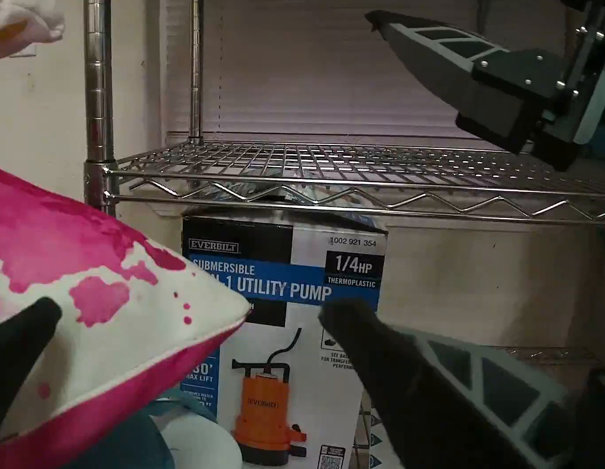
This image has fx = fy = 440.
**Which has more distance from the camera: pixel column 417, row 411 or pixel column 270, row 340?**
Probably pixel column 270, row 340.

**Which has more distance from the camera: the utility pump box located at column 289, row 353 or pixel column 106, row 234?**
Probably the utility pump box located at column 289, row 353.

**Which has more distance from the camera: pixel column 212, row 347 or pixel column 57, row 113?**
Probably pixel column 57, row 113.

